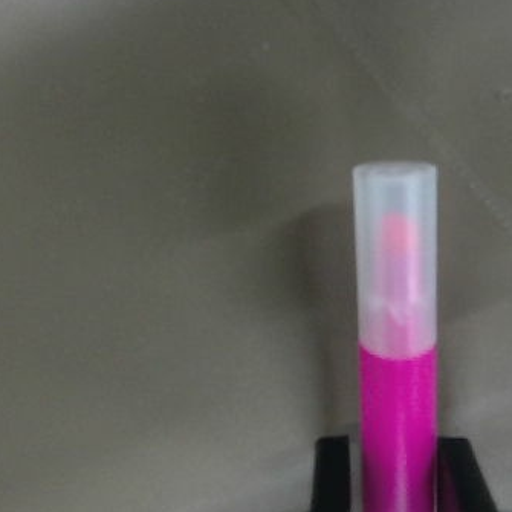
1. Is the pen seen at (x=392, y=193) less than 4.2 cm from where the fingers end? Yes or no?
No.
